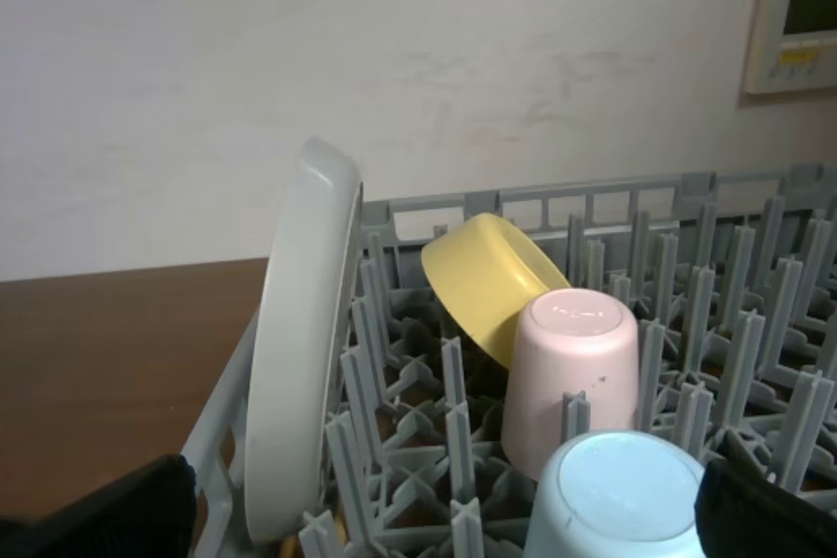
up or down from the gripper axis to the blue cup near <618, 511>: down
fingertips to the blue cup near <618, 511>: 0.09 metres
